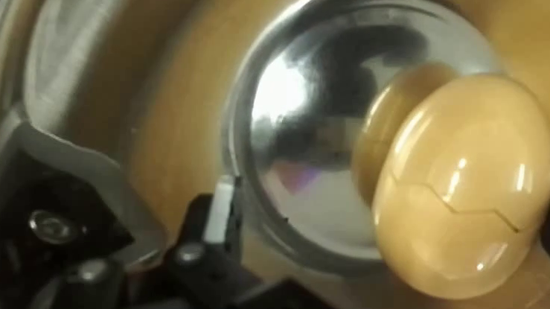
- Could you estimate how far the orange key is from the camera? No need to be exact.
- I don't see any orange key in this image.
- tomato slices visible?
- Nope.
